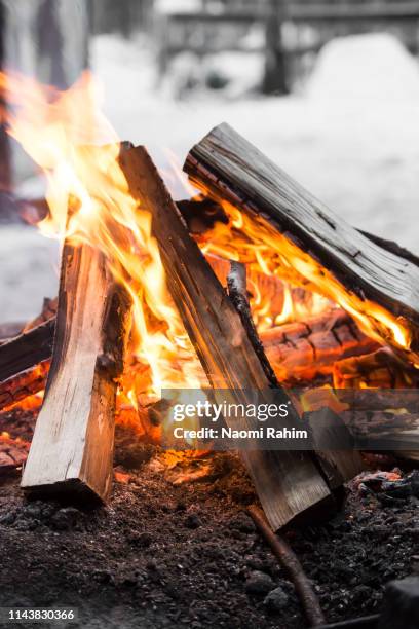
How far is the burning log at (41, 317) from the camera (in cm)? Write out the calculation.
Opposite edges: (56, 297), (22, 331)
Physical size ~ 20.3 cm
Apparent size = sqrt((56 - 22)**2 + (331 - 297)**2) = 48 px
Focal length ~ 710 px
Depth = focal length * physical size / apparent size = 710 * 20.3 / 48 = 300.3 cm
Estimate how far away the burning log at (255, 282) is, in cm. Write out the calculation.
Opposite edges: (211, 253), (275, 316)
Physical size ~ 38.3 cm
Apparent size = sqrt((275 - 211)**2 + (316 - 253)**2) = 90 px
Depth = focal length * physical size / apparent size = 710 * 38.3 / 90 = 302.1 cm
